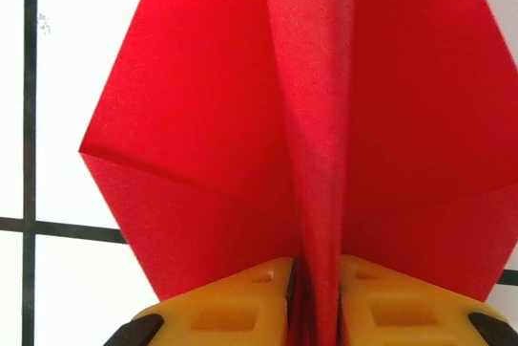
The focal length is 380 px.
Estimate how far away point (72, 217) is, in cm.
10.4
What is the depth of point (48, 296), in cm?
10.7
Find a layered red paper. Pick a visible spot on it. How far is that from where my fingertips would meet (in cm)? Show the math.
Where the fingertips would meet: at (313, 275), depth: about 9.3 cm
Layered red paper: at (261, 65), depth: about 9.0 cm
Forward = object depth - fingertip depth = 9.0 - 9.3 = -0.3 cm
Right of the fingertips: about -1.2 cm
Down from the fingertips: about -5.1 cm
Straight-line distance = sqrt(forward^2 + right^2 + down^2) = sqrt((-0.3)^2 + (-1.2)^2 + (-5.1)^2) = 5.2 cm
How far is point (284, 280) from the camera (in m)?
0.075
